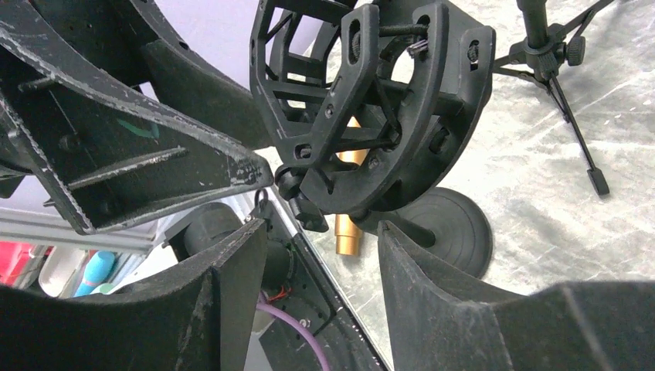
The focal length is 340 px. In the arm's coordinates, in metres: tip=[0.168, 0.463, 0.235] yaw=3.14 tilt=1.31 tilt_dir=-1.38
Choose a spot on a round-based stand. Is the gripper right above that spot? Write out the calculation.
Round-based stand: at (444, 212)
Spot straight below the gripper: (466, 274)
Error right in the picture ≈ -0.009 m
Error up in the picture ≈ 0.059 m
Picture right, in the arm's axes = (cos(yaw), sin(yaw)) = (cos(3.14), sin(3.14)) = (-1.000, 0.002)
Picture up, in the arm's axes = (-sin(yaw), cos(yaw)) = (-0.002, -1.000)
Move = error right × picture right + error up × picture up = -0.009 × (-1.000, 0.002) + 0.059 × (-0.002, -1.000) = (0.009, -0.059) m
New position = tip + move = (0.168, 0.463) + (0.009, -0.059) = (0.177, 0.404) m
Distance to move = √(0.009² + (-0.059)²) = 0.060 m
Lined up (within 0.02 m)? 0.060 ≥ 0.02, so no
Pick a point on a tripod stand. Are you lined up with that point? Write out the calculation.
Tripod stand: at (542, 52)
Spot straight below the gripper: (466, 274)
Error right in the picture ≈ 0.102 m
Error up in the picture ≈ 0.153 m
Picture right, in the arm's axes = (cos(yaw), sin(yaw)) = (cos(3.14), sin(3.14)) = (-1.000, 0.002)
Picture up, in the arm's axes = (-sin(yaw), cos(yaw)) = (-0.002, -1.000)
Move = error right × picture right + error up × picture up = 0.102 × (-1.000, 0.002) + 0.153 × (-0.002, -1.000) = (-0.102, -0.153) m
New position = tip + move = (0.168, 0.463) + (-0.102, -0.153) = (0.066, 0.310) m
Distance to move = √((-0.102)² + (-0.153)²) = 0.184 m
Lined up (within 0.02 m)? 0.184 ≥ 0.02, so no
